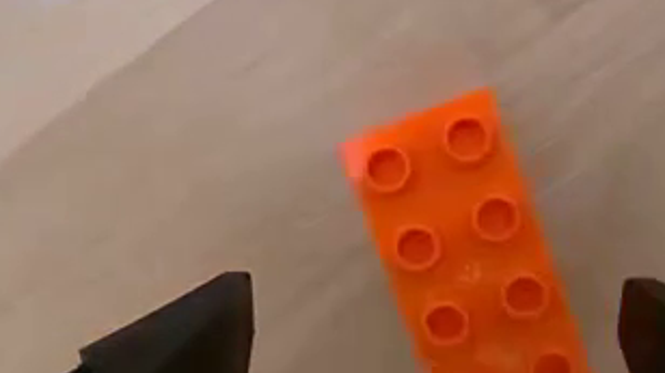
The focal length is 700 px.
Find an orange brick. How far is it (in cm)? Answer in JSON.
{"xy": [467, 257], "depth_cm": 13.7}
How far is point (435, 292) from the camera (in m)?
0.14
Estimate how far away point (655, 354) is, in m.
0.10
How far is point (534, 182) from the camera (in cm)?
15.5
